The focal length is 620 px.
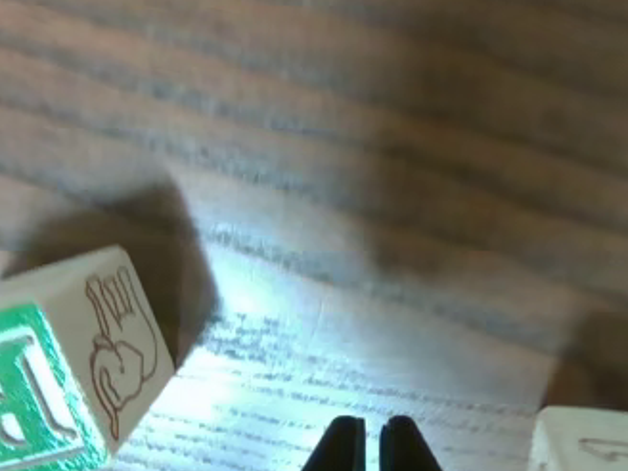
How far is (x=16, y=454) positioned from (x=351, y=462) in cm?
5.9

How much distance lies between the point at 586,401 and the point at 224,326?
74 millimetres

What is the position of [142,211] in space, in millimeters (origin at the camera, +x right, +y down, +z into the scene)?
(-33, -5, 124)

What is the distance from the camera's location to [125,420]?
0.356 ft

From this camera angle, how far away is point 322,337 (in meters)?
0.12

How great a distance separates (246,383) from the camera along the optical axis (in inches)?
5.12

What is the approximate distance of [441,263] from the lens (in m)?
0.12

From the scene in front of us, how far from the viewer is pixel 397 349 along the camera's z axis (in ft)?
0.41

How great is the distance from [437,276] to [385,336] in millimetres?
16

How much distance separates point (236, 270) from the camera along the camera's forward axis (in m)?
0.12

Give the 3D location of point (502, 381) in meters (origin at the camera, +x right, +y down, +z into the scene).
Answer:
(0.038, 0.029, 0.123)

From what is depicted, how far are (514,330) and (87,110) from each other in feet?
0.30

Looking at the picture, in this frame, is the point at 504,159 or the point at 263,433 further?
the point at 263,433

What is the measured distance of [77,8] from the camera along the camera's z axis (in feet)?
0.38

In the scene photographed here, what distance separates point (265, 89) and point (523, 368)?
0.242 ft

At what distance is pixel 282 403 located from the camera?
13.0 centimetres

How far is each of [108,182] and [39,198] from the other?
1.5 centimetres

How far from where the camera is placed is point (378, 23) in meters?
0.11

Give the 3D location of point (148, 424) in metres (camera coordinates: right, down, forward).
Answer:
(-0.035, 0.040, 0.135)

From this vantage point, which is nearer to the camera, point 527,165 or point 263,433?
point 527,165
